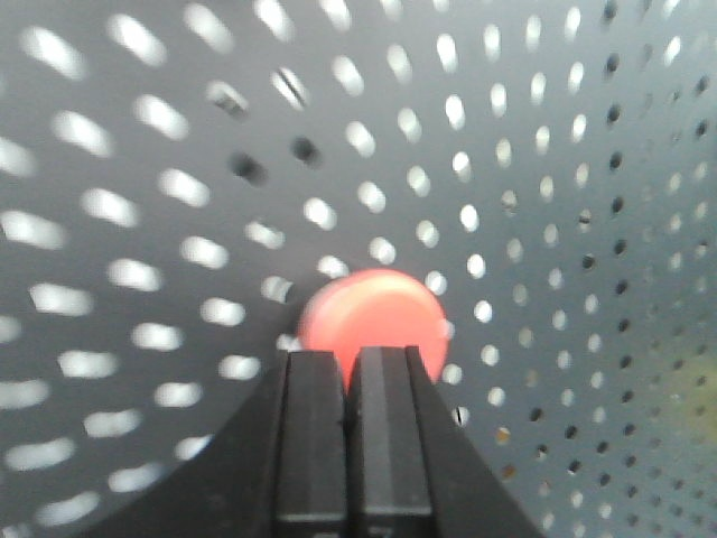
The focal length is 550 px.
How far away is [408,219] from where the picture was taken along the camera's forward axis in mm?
158

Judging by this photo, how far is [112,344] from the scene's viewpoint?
0.421 feet

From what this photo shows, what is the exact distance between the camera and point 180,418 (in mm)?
141

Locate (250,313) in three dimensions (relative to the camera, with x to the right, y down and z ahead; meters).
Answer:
(-0.024, 0.017, 0.143)

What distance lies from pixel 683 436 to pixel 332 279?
19.1 centimetres

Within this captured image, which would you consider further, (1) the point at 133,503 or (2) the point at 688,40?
(2) the point at 688,40

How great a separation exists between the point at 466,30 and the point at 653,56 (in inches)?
2.88

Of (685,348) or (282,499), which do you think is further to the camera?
(685,348)

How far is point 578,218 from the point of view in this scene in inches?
7.26

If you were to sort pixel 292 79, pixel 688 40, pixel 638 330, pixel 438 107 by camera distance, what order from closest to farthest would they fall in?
pixel 292 79
pixel 438 107
pixel 688 40
pixel 638 330

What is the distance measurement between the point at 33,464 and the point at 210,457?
0.076m

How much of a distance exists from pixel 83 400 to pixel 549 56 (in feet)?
0.502

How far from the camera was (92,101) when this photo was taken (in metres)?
0.114

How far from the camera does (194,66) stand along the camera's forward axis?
12.0cm

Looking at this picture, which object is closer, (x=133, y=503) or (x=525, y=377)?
(x=133, y=503)

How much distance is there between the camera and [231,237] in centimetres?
13.5

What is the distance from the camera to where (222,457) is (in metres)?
0.075

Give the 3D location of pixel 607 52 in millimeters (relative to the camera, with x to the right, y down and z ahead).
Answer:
(80, -59, 168)

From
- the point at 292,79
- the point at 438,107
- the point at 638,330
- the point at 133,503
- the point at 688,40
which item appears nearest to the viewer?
the point at 133,503

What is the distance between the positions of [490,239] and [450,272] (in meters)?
0.018

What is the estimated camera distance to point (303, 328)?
145 mm

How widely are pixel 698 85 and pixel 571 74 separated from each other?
61 millimetres

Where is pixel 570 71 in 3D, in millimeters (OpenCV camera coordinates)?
(67, -52, 165)
